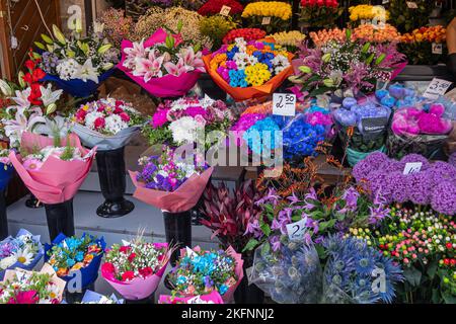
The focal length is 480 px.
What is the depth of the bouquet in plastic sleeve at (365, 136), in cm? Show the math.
Edge pixels: (350, 97), (351, 166)
True size ≈ 34.4 cm
Size in the image = sqrt((351 - 350)^2 + (166 - 97)^2) = 69 px
Distance from the camera = focal length * true size / size in the image = 480 * 34.4 / 69 = 239.3 cm
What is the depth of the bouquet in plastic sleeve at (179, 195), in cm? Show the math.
Edge pixels: (128, 173), (213, 169)
True size ≈ 38.3 cm
Size in the image = sqrt((213 - 128)^2 + (173 - 169)^2) = 85 px
Distance from the camera = focal length * true size / size in the image = 480 * 38.3 / 85 = 216.3 cm
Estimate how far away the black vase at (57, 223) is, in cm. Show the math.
Edge pixels: (46, 204), (52, 241)
True size ≈ 19.5 cm
Size in the image = sqrt((52 - 46)^2 + (241 - 204)^2) = 37 px
Distance from the camera = focal length * true size / size in the image = 480 * 19.5 / 37 = 253.0 cm
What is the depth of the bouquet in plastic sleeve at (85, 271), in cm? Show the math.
Edge pixels: (44, 248), (105, 248)
True size ≈ 26.9 cm
Size in the image = 105 - 44 = 61 px
Distance from the camera = focal length * true size / size in the image = 480 * 26.9 / 61 = 211.7 cm
